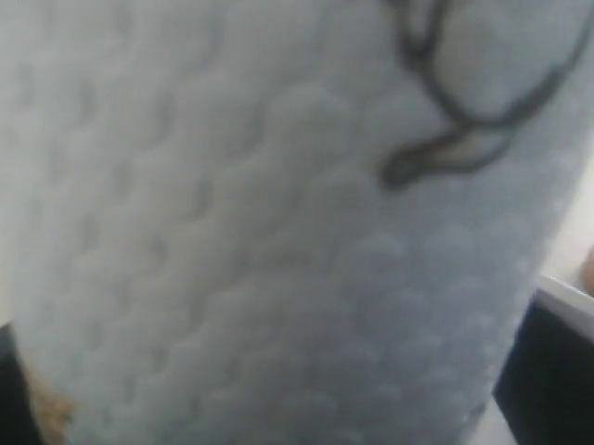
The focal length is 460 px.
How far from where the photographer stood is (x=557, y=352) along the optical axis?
7.8 centimetres

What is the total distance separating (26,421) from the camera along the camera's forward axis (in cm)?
6.5

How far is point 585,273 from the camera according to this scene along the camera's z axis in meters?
0.360

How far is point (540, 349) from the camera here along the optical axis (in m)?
0.080

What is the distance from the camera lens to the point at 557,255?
382mm

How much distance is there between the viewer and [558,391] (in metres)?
0.072
